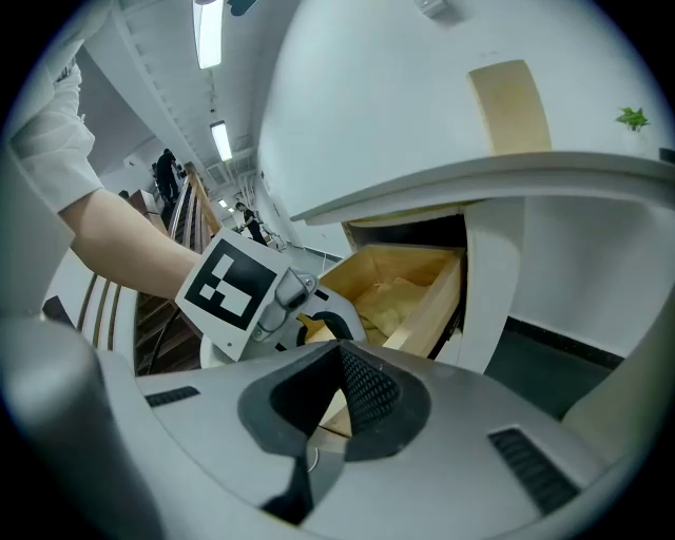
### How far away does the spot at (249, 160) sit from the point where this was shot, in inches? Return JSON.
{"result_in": 135.3}

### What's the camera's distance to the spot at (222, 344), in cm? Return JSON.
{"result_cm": 9.4}

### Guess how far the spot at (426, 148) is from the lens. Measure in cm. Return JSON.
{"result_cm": 51.6}

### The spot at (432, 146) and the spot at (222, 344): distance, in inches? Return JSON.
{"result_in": 31.5}

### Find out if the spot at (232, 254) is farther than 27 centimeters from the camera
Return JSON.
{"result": false}

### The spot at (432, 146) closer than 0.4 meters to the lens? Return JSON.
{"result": false}

